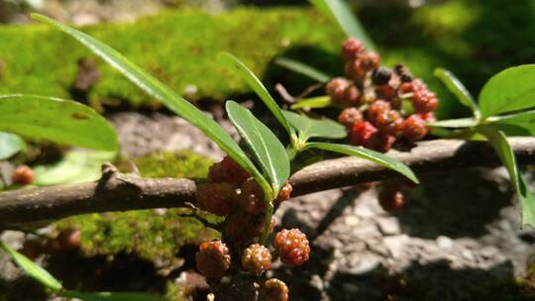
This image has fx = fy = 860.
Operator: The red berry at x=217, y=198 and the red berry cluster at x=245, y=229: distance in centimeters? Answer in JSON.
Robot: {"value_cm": 0.8}
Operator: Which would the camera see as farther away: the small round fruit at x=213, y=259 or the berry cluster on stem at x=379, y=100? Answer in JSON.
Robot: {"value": "berry cluster on stem"}
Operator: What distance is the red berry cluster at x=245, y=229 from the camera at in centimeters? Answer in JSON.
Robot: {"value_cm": 16.7}
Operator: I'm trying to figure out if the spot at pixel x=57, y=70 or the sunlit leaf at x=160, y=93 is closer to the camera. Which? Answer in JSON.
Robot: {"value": "sunlit leaf at x=160, y=93"}
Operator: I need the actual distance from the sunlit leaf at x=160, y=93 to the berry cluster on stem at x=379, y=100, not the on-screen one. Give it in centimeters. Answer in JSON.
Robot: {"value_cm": 8.0}
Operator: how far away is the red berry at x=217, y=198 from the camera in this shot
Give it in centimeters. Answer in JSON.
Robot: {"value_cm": 16.8}
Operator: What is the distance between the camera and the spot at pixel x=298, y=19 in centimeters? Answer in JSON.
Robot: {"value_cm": 27.5}
